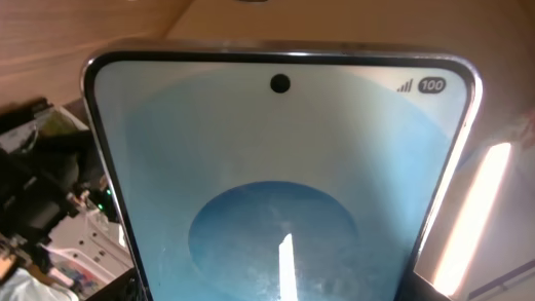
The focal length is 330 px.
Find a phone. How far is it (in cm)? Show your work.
Pixel: (279, 147)
Edges: (114, 197), (442, 197)
Size in pixels = 442 - 114 = 328 px
Actual size: about 7.0 cm
Distance = focal length * actual size / size in pixels = 330 * 7.0 / 328 = 7.0 cm
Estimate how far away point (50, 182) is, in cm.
44.6
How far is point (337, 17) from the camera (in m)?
0.765
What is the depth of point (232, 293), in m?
0.084
